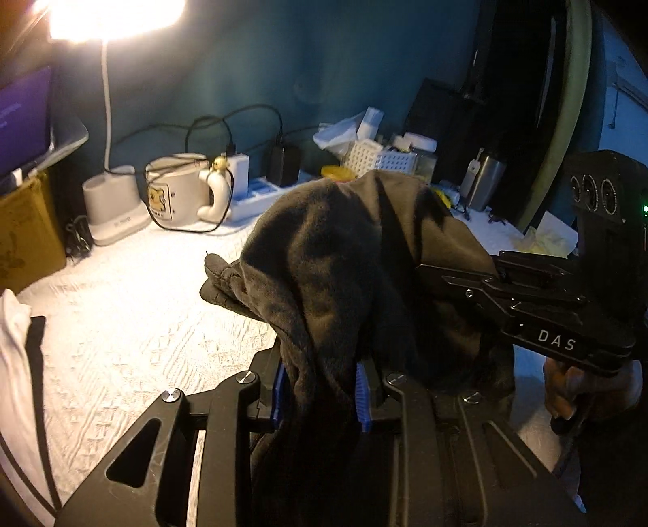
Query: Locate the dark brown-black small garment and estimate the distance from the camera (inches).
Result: (344,259), 3.8 inches
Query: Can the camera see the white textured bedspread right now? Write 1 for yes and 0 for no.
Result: 1
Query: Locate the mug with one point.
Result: (177,188)
